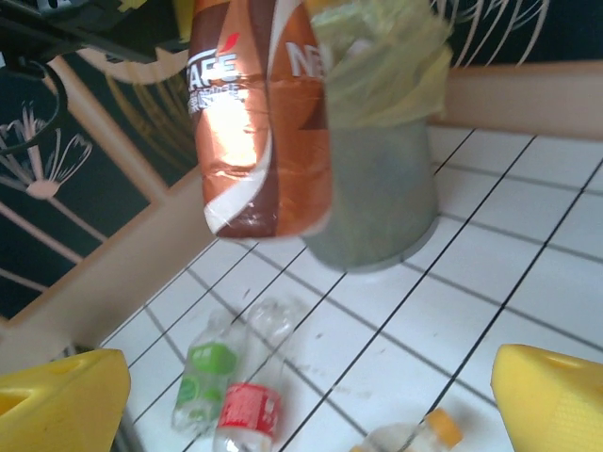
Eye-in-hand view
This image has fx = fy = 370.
Q1. If someone said the brown-label bottle at 256,88 is to the right of the cap at 443,424 in this photo, would they be right?
A1. No

Q2. Of the statements the cap at 443,424 is nearer or the brown-label bottle at 256,88 is nearer, regarding closeness to the lens, which one is an error?
A2. The cap is nearer

Q3. After the wrist spins the camera 180 degrees about its viewing axis, where does the cap at 443,424 appear, left or right?
A3. Left

